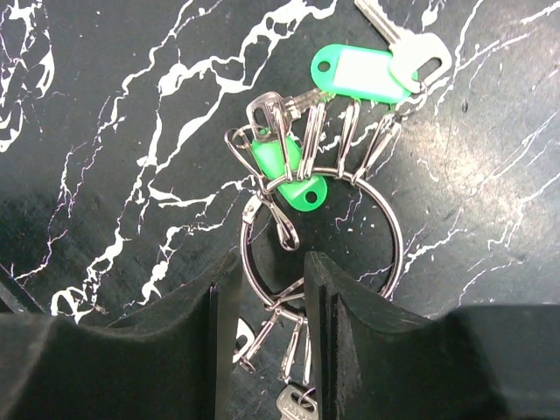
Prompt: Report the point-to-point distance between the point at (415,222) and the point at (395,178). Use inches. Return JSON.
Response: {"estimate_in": 0.9}

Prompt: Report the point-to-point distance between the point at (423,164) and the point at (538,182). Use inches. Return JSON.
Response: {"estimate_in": 1.9}

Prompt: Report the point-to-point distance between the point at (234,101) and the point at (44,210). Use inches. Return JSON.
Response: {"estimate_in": 5.9}

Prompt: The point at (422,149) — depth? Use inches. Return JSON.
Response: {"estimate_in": 6.3}

